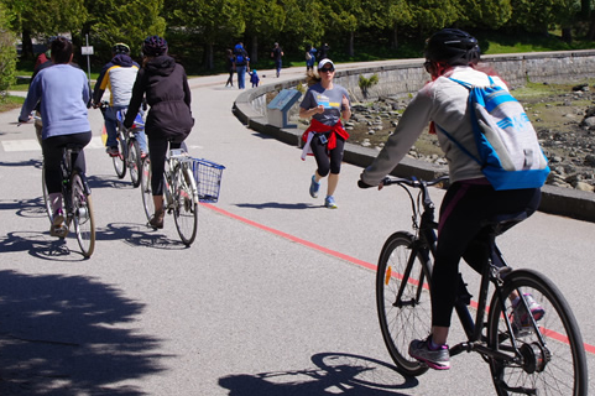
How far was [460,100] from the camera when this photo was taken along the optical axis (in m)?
4.27

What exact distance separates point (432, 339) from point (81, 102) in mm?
4759

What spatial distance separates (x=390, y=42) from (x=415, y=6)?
3.97 m

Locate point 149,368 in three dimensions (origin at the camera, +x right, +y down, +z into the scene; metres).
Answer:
(-0.90, 1.03, 5.46)

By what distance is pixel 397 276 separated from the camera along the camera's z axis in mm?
5331

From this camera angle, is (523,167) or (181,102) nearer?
(523,167)

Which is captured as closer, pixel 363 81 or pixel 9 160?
pixel 9 160

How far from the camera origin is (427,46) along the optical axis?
4613 millimetres

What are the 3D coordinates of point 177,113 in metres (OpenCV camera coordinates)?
(-1.15, -0.82, 8.64)

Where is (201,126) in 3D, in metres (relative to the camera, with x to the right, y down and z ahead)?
(-2.28, -1.69, 21.27)

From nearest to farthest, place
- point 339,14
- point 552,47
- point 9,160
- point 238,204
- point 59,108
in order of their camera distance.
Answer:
point 59,108, point 238,204, point 9,160, point 339,14, point 552,47

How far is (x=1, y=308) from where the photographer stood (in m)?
6.74

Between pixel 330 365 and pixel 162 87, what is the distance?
405 centimetres

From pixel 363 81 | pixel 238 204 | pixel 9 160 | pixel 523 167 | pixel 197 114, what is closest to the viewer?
pixel 523 167

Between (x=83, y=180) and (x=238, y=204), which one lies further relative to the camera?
(x=238, y=204)

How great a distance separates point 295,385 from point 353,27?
4872cm

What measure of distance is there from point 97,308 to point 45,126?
7.25 ft

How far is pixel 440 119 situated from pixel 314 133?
21.6 feet

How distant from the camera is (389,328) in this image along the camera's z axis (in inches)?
214

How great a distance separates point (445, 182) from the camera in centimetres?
485

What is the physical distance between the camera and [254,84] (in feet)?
119

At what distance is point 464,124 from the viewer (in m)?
4.27

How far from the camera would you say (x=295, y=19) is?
49178 mm
